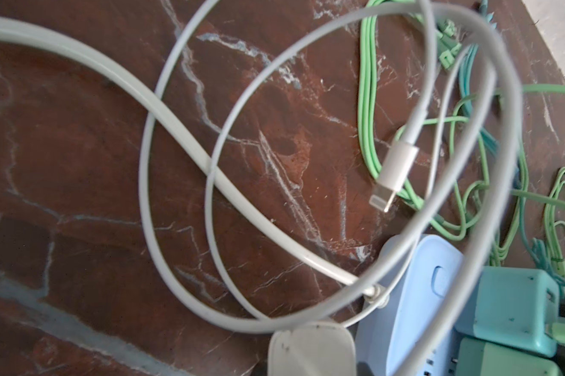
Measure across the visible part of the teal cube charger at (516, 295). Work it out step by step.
True size ~ 4.1 cm
Edge pixels: (503, 344), (524, 269)
Size in pixels = sqrt((524 - 503)**2 + (344 - 269)**2) = 78 px
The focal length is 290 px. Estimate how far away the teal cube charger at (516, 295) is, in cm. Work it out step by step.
Distance = focal length * true size / size in pixels = 290 * 4.1 / 78 = 15.2 cm
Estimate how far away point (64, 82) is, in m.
0.104
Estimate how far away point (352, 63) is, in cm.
18.8
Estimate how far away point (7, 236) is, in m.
0.093
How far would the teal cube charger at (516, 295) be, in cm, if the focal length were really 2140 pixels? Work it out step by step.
Distance = focal length * true size / size in pixels = 2140 * 4.1 / 78 = 112.5 cm
